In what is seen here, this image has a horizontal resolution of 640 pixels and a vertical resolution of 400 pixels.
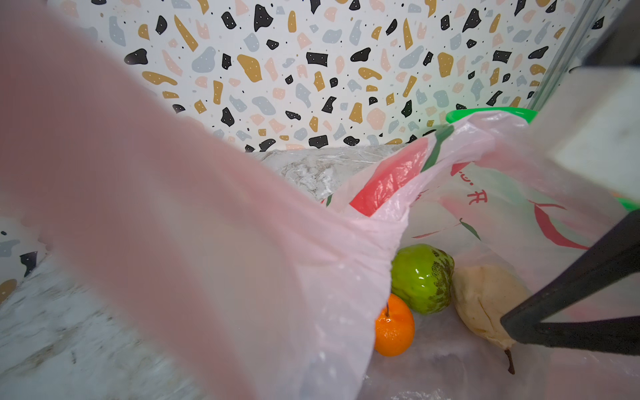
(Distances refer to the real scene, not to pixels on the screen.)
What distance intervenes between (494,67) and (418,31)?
0.254m

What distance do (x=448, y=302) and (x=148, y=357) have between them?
1.131 feet

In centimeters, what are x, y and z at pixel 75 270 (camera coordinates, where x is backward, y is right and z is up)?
(-32.9, -35.6, -8.1)

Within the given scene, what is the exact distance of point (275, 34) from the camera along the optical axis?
493 mm

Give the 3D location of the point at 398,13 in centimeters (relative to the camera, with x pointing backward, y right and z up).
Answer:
(-50.6, 18.6, 42.0)

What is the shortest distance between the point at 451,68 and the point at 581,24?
315 mm

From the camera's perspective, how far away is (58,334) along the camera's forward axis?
26.4 cm

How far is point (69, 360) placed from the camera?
0.803ft

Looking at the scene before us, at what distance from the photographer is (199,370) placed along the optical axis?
233mm

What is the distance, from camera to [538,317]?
4.43 inches

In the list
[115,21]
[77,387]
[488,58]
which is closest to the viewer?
[77,387]

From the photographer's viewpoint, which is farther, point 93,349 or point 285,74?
point 285,74

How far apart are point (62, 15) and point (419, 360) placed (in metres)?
0.787

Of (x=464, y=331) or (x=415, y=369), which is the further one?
(x=464, y=331)

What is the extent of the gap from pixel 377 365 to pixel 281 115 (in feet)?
1.819

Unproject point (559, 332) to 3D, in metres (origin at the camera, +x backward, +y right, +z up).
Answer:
(-0.112, 0.123, -0.057)

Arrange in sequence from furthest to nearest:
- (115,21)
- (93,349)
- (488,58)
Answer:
(488,58) → (115,21) → (93,349)

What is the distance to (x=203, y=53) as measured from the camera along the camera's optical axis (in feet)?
1.611

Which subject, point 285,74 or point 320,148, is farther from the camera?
point 320,148

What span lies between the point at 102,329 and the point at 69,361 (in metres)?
0.035

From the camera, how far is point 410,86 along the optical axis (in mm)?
607

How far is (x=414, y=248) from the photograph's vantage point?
0.277 metres

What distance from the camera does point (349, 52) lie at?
537 mm
